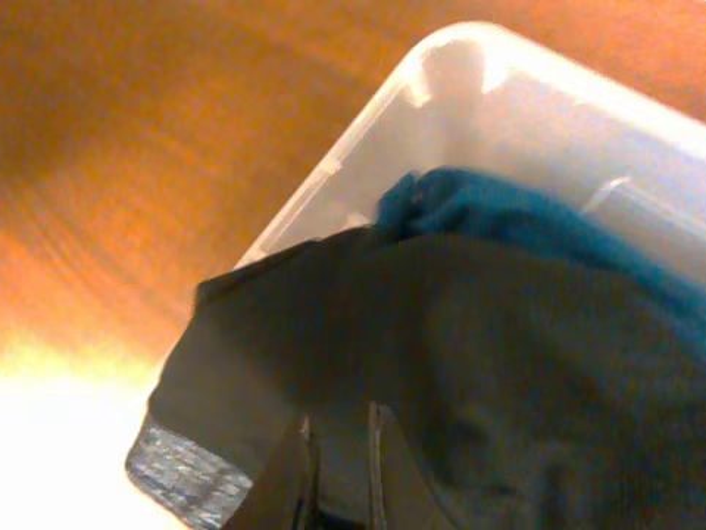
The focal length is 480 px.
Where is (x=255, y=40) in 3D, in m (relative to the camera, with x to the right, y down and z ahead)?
(-0.088, -0.202, 0.423)

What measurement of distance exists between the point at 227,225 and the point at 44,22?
361mm

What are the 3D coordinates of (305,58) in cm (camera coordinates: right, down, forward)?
(-4.1, -17.6, 40.4)

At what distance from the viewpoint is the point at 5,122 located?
47.6 cm

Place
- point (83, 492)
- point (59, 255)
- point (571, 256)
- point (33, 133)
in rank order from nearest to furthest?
point (571, 256), point (83, 492), point (59, 255), point (33, 133)

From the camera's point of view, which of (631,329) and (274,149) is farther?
(274,149)

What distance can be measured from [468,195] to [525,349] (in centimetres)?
8.0

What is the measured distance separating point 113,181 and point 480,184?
1.103ft

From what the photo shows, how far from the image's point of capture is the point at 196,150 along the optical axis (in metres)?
0.405

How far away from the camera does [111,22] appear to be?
476 millimetres

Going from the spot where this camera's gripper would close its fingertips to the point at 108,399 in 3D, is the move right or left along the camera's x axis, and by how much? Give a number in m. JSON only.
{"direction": "left", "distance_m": 0.186}

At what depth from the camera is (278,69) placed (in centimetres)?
40.7

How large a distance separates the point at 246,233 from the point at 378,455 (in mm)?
315

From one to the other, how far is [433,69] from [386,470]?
0.194 metres

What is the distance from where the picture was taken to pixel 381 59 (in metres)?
0.385

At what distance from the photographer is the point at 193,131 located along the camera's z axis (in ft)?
1.353

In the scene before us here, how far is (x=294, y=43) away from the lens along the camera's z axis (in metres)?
0.411

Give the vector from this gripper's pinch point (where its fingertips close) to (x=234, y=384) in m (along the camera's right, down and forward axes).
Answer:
(-0.041, 0.013, 0.094)

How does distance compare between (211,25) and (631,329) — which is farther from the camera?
(211,25)

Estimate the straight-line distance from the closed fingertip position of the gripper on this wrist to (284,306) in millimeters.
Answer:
112

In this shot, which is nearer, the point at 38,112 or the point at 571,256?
the point at 571,256

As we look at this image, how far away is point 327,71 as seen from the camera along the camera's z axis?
1.294ft

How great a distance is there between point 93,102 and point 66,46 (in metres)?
0.092

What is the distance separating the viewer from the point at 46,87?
1.557 ft

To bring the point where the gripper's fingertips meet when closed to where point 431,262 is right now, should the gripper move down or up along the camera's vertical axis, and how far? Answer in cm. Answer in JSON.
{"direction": "up", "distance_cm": 3.5}

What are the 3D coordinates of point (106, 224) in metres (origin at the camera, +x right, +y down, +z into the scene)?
(-0.218, -0.036, 0.408)

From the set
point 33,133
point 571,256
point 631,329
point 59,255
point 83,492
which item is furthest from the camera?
point 33,133
